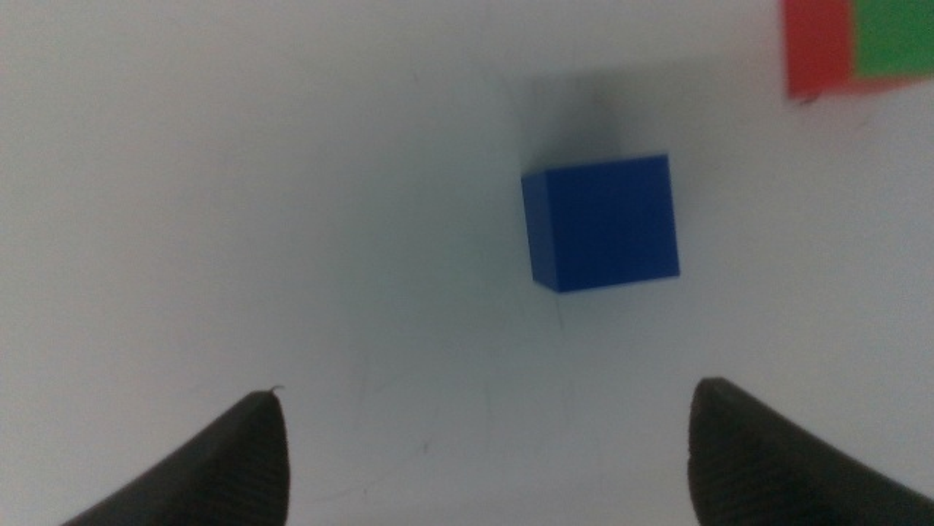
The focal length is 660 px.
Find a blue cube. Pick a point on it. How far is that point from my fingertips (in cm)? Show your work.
Where the fingertips would meet: at (488, 435), depth ≈ 11.9 cm
Blue cube: at (599, 205), depth ≈ 25.8 cm
Forward = object depth - fingertip depth = 25.8 - 11.9 = 13.9 cm
Right of the fingertips ≈ 4.8 cm
Down from the fingertips ≈ -5.4 cm
Straight-line distance = sqrt(forward^2 + right^2 + down^2) = sqrt(13.9^2 + 4.8^2 + (-5.4)^2) = 15.7 cm
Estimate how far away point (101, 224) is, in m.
0.285
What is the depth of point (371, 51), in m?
0.291
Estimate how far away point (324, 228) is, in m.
0.295
